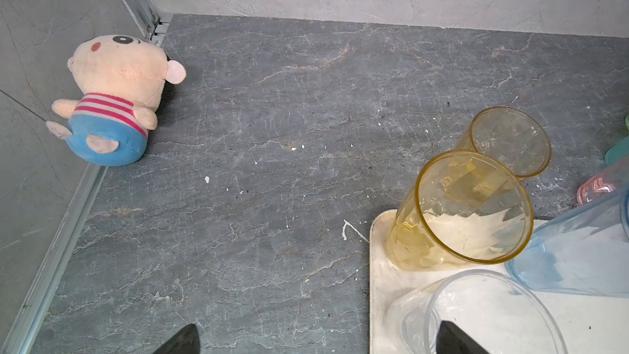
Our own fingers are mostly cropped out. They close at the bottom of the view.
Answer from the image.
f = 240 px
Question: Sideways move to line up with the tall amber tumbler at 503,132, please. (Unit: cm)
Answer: 21.9 cm to the right

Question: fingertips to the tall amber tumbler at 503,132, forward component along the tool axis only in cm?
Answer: approx. 22.1 cm

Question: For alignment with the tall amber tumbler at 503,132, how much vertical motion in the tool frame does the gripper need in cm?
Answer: 3.0 cm up

